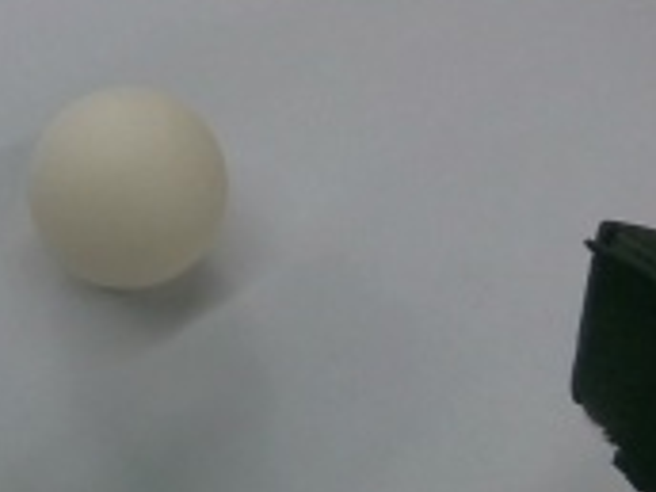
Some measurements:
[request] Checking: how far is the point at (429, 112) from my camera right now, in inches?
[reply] 8.7
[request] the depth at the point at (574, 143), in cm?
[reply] 22.5
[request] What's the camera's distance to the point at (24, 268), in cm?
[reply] 16.9
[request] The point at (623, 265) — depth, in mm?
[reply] 77
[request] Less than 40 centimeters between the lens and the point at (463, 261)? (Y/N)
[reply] Y
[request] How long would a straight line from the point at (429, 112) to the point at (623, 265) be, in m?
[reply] 0.148
